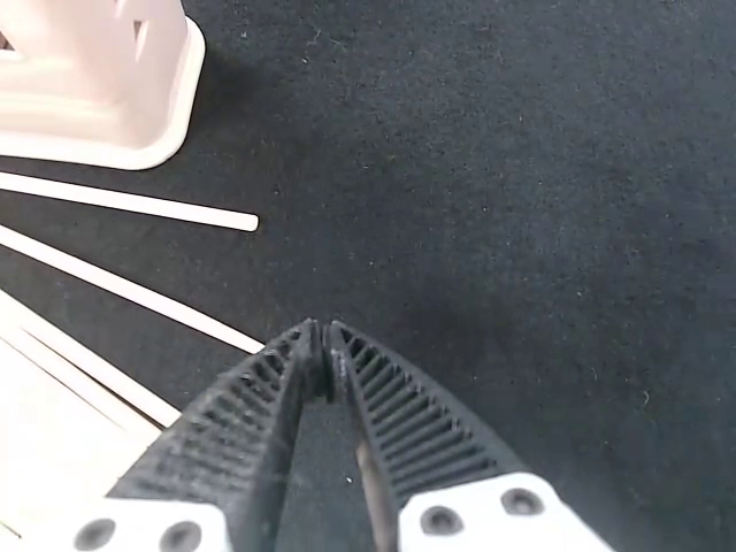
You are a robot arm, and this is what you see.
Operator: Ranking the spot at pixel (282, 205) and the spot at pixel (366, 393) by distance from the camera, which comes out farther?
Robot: The spot at pixel (282, 205)
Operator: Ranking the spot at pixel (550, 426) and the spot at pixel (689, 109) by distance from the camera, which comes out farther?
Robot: The spot at pixel (689, 109)
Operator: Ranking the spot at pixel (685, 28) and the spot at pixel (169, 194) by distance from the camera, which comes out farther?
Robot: The spot at pixel (685, 28)
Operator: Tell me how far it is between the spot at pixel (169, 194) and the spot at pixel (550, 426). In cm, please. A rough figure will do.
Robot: 16 cm
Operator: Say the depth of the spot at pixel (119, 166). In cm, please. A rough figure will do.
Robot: 20 cm
